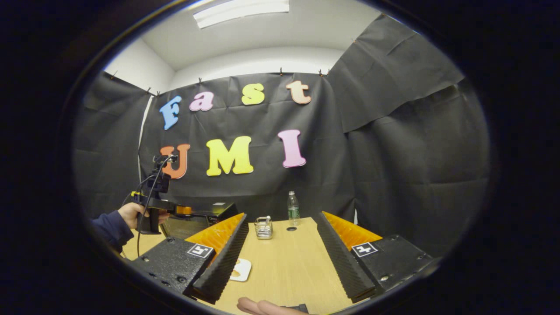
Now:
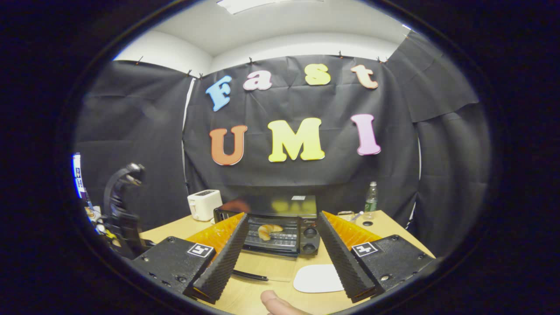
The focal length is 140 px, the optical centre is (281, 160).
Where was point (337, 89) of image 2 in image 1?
[269, 107]
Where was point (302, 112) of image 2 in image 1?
[235, 131]
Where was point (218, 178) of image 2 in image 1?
[168, 190]
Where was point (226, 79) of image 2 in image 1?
[177, 99]
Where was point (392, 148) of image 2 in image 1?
[321, 158]
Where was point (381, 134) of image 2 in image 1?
[309, 147]
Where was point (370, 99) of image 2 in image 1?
[300, 115]
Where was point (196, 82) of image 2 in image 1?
[153, 99]
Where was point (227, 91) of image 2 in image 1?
[176, 111]
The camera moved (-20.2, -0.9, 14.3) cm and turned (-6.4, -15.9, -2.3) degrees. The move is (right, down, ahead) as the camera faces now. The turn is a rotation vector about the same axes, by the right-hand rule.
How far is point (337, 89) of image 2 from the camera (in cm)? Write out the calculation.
Same point in image 1: (269, 107)
Lens distortion: too large to triangulate
Depth ~ 87.2 cm
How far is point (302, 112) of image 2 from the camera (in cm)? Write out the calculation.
Same point in image 1: (235, 131)
Lens distortion: too large to triangulate
Depth ~ 91.0 cm
